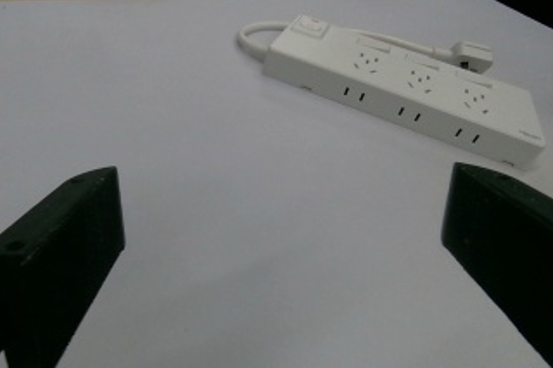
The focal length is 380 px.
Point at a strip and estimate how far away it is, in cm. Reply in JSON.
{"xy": [403, 90], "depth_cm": 27.9}
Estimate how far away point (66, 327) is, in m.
0.073
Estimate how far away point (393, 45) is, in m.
0.334
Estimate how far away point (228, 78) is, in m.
0.298
